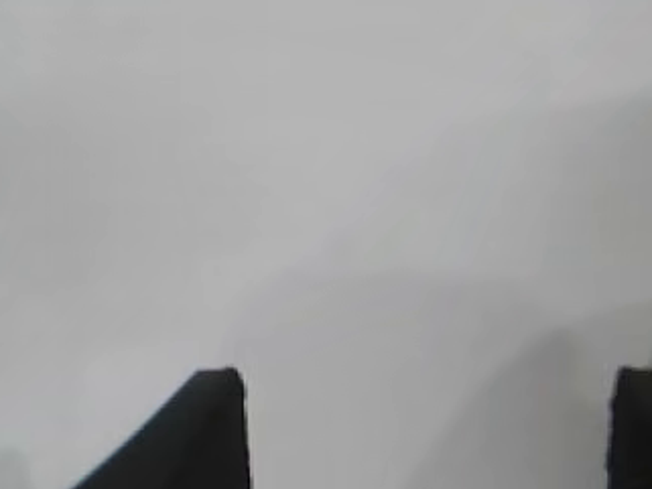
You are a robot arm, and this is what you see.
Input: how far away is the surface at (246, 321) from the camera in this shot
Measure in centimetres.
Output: ~27.2 cm
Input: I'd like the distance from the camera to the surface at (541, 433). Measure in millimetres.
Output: ~288 mm
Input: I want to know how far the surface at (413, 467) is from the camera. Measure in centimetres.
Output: ~27.2 cm
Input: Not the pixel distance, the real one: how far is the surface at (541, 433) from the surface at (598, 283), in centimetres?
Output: ~5.4 cm
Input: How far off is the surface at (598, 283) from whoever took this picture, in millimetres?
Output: ~316 mm
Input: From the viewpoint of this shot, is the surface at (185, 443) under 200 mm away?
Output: yes
